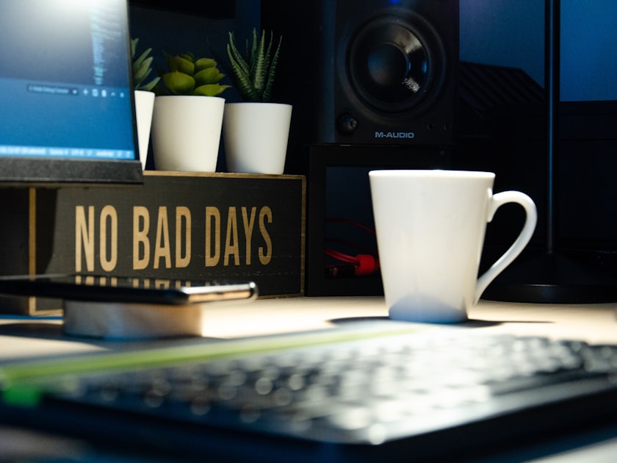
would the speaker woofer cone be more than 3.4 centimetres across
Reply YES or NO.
YES.

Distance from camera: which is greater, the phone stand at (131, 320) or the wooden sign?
wooden sign

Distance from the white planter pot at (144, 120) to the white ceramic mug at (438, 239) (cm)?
25.1

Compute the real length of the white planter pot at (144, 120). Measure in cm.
5.8

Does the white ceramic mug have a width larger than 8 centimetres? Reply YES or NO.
YES.

